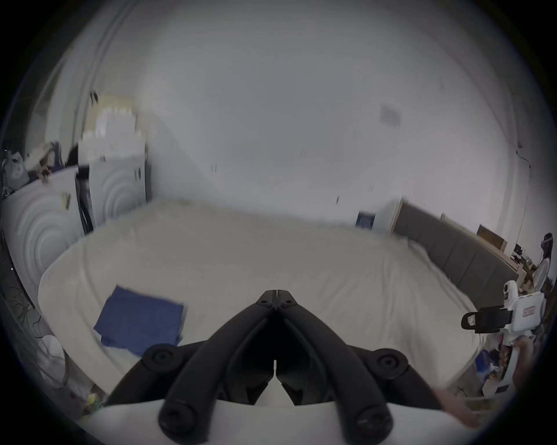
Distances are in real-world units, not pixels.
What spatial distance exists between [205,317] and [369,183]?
1369 mm

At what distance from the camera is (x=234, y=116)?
0.990m

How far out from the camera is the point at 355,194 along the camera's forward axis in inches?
48.02

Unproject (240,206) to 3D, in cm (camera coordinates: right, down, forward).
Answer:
(-29.7, -12.9, 123.7)

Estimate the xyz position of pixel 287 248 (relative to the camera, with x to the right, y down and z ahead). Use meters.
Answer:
(0.038, 0.114, 0.740)

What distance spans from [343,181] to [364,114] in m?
0.579

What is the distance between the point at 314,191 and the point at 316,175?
0.127 m

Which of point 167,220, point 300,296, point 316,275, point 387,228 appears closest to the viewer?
point 300,296

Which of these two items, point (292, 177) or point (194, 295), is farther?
point (292, 177)

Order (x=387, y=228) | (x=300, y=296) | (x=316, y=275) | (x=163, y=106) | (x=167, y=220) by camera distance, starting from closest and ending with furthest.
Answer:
(x=300, y=296) → (x=316, y=275) → (x=167, y=220) → (x=163, y=106) → (x=387, y=228)

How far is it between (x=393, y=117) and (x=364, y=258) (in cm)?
120.0

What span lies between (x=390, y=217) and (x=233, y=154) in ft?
4.721

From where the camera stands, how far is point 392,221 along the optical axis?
126.2 cm

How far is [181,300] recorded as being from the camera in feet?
1.227

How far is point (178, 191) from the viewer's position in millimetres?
1185

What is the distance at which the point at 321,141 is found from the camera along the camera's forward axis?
1.071 metres

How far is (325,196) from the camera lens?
48.23 inches

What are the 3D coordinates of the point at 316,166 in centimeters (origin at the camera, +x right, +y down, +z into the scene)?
(27.3, -41.8, 113.9)

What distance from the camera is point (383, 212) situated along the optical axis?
127.6 centimetres

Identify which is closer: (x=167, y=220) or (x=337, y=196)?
(x=167, y=220)

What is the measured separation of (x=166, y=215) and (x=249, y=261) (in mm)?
618

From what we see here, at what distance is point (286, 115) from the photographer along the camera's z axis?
0.998 metres

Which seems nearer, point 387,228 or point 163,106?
point 163,106
